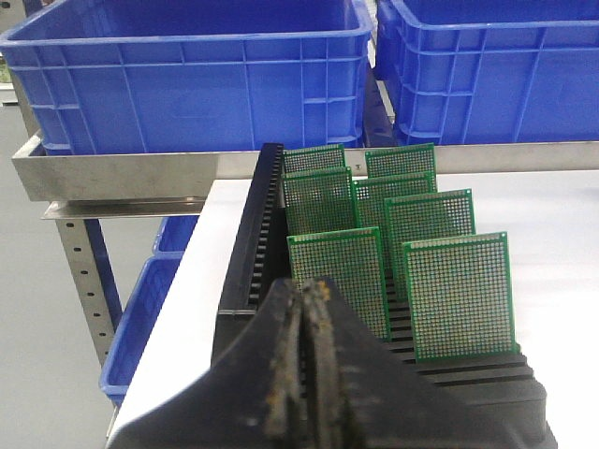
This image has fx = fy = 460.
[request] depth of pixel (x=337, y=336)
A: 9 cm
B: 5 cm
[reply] A
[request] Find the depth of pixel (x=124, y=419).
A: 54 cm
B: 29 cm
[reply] B
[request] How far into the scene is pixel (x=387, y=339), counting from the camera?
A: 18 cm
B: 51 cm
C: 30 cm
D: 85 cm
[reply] C
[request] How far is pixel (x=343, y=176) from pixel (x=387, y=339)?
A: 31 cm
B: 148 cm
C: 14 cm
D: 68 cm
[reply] C
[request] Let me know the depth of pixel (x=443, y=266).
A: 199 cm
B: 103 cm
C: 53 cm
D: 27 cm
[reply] D
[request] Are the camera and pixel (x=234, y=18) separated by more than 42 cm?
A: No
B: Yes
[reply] B
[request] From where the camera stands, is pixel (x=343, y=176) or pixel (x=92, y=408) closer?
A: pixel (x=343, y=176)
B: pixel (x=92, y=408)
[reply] A
